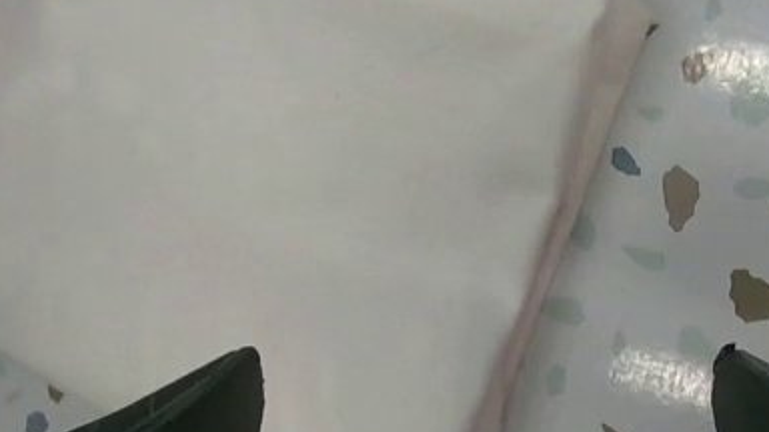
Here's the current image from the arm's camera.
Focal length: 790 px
How far should you strafe to line up with the white cloth located at (287, 119)? Roughly is fine.
=> 0.07 m to the left
What is the depth gap between the gripper fingertips and the white cloth located at (287, 119), along the approach direction only? Roughly is fine.
=> 0.14 m
